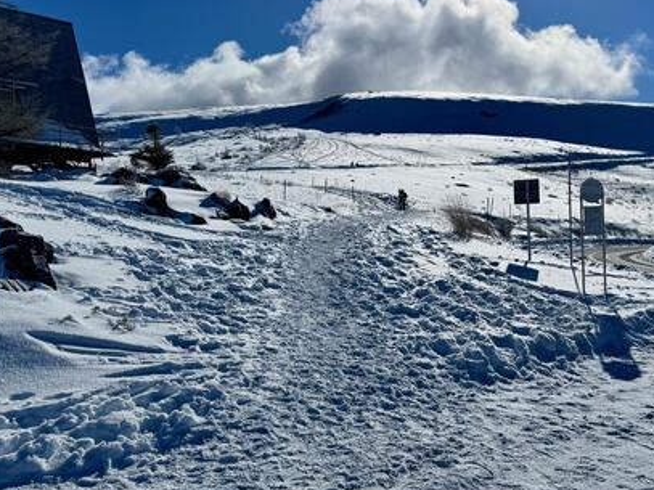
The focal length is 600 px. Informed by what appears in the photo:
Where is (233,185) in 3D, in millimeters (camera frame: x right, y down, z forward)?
(-4498, -2889, 29643)

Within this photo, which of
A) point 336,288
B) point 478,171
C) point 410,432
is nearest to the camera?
point 410,432

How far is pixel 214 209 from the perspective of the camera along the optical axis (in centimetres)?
1959

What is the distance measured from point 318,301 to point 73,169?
59.0ft

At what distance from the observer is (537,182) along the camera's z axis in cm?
1760

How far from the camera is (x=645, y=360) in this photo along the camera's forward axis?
899 centimetres

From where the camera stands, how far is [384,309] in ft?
34.6

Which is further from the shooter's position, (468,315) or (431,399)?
(468,315)

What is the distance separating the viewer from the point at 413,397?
6.86 m

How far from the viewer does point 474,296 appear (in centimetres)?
1158

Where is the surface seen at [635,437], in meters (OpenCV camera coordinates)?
(3.09, 1.93, 5.92)

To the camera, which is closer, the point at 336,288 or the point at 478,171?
the point at 336,288

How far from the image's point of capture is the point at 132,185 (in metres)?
20.0

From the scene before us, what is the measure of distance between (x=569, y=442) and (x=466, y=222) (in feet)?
70.7

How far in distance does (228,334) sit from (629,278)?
42.2 feet

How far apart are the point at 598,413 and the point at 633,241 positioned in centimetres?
4212

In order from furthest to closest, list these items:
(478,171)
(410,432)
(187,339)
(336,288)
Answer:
(478,171), (336,288), (187,339), (410,432)

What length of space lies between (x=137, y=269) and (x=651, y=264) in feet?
82.1

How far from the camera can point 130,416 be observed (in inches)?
225

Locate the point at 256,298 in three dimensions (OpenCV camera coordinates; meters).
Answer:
(-1.22, 0.93, 10.59)

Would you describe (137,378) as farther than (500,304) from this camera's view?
No

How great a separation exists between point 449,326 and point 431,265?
198 inches

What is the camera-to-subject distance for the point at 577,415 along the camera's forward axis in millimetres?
6576
